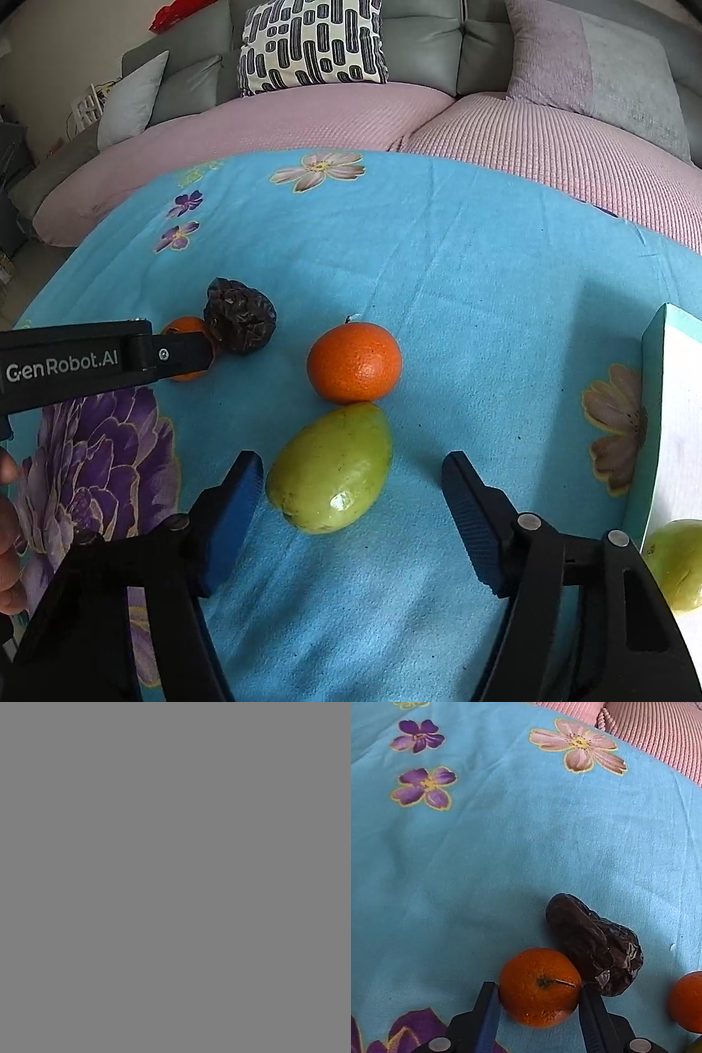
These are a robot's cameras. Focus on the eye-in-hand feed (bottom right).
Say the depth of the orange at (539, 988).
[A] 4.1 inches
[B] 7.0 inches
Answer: [A]
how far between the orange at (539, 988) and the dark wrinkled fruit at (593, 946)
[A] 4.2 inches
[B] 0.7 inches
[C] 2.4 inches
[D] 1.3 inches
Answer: [D]
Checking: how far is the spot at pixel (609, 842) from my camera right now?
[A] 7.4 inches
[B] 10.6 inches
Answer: [A]
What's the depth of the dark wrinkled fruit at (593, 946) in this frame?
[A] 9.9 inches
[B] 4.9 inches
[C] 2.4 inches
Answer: [B]
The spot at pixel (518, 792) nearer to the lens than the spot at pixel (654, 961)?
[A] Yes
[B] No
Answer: [B]
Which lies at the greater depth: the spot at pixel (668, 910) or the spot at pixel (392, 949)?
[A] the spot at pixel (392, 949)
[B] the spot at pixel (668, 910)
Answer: [B]
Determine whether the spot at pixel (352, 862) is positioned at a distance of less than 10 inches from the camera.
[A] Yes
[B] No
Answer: [A]
